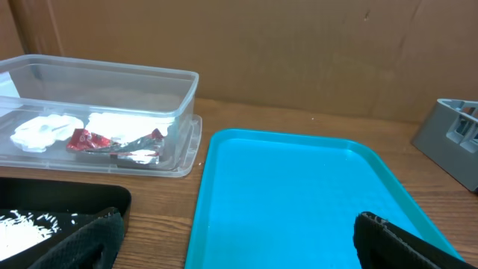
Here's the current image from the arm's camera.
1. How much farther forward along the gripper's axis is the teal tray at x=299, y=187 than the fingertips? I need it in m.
0.222 meters
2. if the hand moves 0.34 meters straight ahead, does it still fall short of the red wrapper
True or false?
False
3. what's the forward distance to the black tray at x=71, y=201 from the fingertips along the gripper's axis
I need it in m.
0.141 meters
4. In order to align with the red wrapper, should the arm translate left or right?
Left
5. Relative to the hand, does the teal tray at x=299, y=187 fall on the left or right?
Right
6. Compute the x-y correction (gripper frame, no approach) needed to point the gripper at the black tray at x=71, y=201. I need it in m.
Left: 0.192 meters, then down: 0.115 meters
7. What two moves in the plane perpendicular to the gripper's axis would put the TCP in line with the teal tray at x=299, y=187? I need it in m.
Right: 0.088 meters, then down: 0.159 meters
